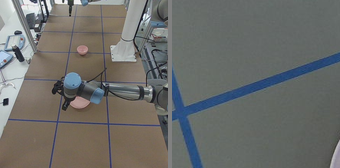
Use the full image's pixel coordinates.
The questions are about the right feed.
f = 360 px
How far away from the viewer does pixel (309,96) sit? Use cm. about 40.0 cm
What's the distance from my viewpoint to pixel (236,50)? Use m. about 0.405 m
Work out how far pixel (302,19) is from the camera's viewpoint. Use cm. about 41.4 cm
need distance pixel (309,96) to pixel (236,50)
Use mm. about 98 mm
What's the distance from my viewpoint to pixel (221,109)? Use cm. about 39.4 cm
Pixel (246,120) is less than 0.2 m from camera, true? nope
